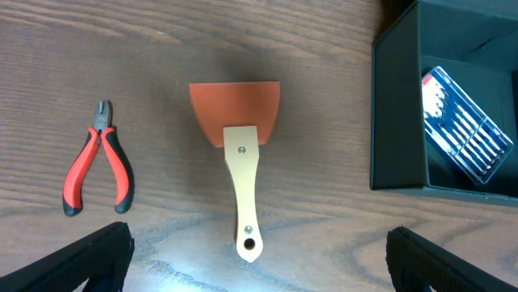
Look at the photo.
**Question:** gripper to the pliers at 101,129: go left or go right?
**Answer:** left

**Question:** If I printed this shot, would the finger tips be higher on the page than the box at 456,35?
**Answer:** no

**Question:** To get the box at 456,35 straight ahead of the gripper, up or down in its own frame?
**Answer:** up

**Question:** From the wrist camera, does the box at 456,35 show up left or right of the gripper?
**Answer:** right

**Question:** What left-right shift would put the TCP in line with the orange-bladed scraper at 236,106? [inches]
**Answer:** 1.0 inches left

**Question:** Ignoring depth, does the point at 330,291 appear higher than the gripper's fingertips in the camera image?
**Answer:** no

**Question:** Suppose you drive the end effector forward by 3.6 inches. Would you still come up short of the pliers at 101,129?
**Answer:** yes

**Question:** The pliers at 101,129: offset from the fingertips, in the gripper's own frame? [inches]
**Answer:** 6.0 inches left; 0.9 inches down; 6.3 inches forward

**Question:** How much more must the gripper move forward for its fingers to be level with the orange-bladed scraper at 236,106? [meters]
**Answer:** approximately 0.193 meters

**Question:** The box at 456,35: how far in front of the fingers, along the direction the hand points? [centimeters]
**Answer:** approximately 24.4 centimeters

